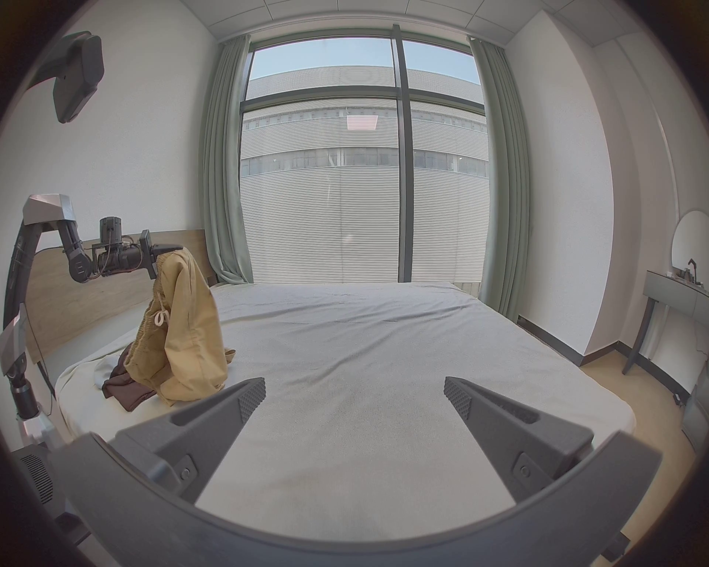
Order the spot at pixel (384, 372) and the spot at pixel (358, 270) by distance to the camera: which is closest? Between the spot at pixel (384, 372) and the spot at pixel (358, 270), the one closer to the camera is the spot at pixel (384, 372).
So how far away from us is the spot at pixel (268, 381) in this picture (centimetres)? The camera is separated from the spot at pixel (268, 381) by 47 centimeters.
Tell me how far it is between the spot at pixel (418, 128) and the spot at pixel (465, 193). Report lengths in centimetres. The real-world distance between the spot at pixel (418, 128) and the spot at pixel (465, 193) is approximately 65 centimeters.
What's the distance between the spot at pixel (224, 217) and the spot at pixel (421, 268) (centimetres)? A straight line from the spot at pixel (224, 217) to the spot at pixel (421, 268) would be 164 centimeters long.
